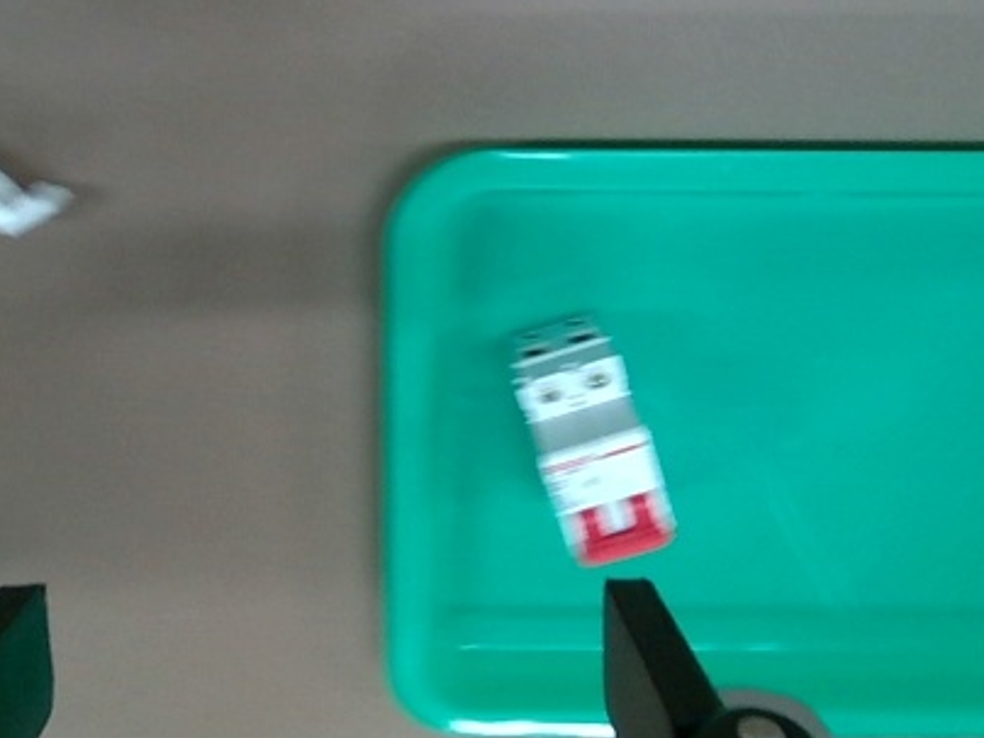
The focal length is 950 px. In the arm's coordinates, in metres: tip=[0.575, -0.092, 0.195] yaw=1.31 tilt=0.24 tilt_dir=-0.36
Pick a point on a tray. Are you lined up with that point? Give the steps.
Tray: at (895, 349)
Going straight down, the gripper lands at: (366, 225)
Gap right in the picture ≈ 0.208 m
Gap up in the picture ≈ -0.053 m
Picture right, in the arm's axes = (cos(yaw), sin(yaw)) = (cos(1.31), sin(1.31)) = (0.258, 0.966)
Picture up, in the arm's axes = (-sin(yaw), cos(yaw)) = (-0.966, 0.258)
Move = gap right × picture right + gap up × picture up = 0.208 × (0.258, 0.966) + (-0.053) × (-0.966, 0.258) = (0.105, 0.187) m
New position = tip + move = (0.575, -0.092) + (0.105, 0.187) = (0.680, 0.095) m
Length of the move = √(0.105² + 0.187²) = 0.214 m
Lined up (within 0.02 m)? 0.214 ≥ 0.02, so no
